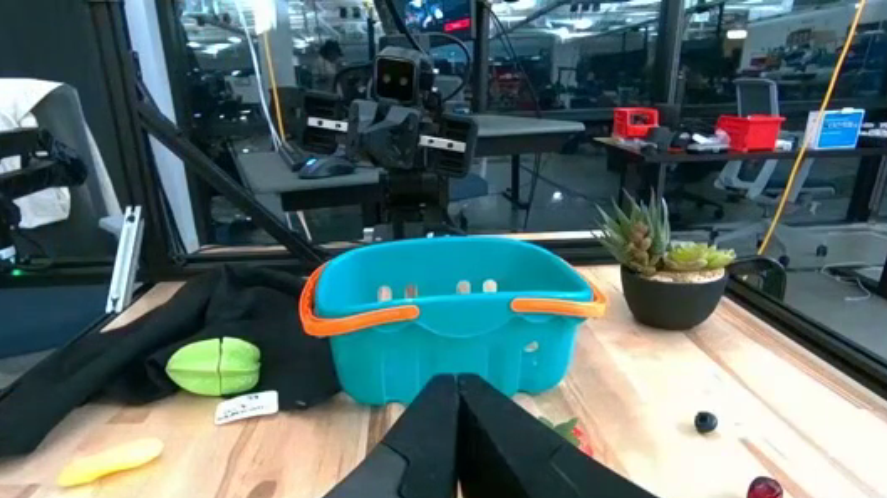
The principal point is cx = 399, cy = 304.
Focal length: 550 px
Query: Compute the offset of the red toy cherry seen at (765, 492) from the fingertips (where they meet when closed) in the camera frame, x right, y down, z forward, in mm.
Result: [197, 92, 206]
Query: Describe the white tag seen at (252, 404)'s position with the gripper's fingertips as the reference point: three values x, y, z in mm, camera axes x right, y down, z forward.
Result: [-139, 65, 336]
